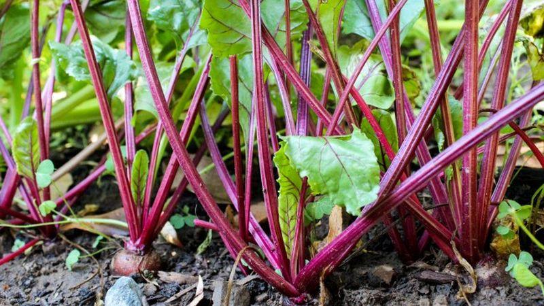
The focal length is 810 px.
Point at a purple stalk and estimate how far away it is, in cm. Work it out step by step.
Pixel: (160, 126)
Endpoints: (142, 220), (197, 18)
Span in the image = √((197 − 142)² + (220 − 18)²) = 209 px
True span ≈ 17.7 cm
Distance from the camera = focal length × true span / span in the image = 810 × 17.7 / 209 = 68.6 cm
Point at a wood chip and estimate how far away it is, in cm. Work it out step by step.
Pixel: (177, 277)
Endpoints: (157, 275), (198, 280)
Span in the image = √((198 − 157)² + (280 − 275)²) = 41 px
True span ≈ 3.3 cm
Distance from the camera = focal length × true span / span in the image = 810 × 3.3 / 41 = 65.2 cm
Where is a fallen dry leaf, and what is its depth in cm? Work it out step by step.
Pixel: (100, 227)
Endpoints: (60, 226), (125, 221)
Span in the image = √((125 − 60)² + (226 − 221)²) = 65 px
True span ≈ 5.9 cm
Distance from the camera = focal length × true span / span in the image = 810 × 5.9 / 65 = 73.5 cm
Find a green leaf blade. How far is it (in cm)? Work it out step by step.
Pixel: (287, 197)
Endpoints: (283, 143), (290, 256)
Span in the image = √((290 − 283)² + (256 − 143)²) = 113 px
True span ≈ 8.1 cm
Distance from the camera = focal length × true span / span in the image = 810 × 8.1 / 113 = 58.1 cm
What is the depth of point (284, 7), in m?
0.613
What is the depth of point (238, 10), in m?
0.602
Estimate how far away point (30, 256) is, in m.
0.719
